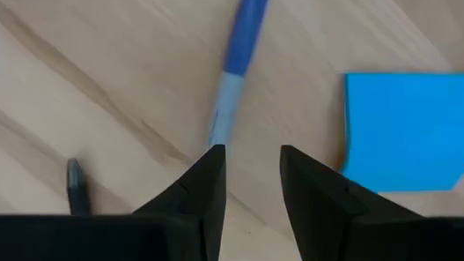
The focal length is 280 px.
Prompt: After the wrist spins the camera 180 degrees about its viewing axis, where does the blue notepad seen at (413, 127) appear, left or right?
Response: left

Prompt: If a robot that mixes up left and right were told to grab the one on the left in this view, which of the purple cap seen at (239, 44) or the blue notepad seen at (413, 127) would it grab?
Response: the blue notepad

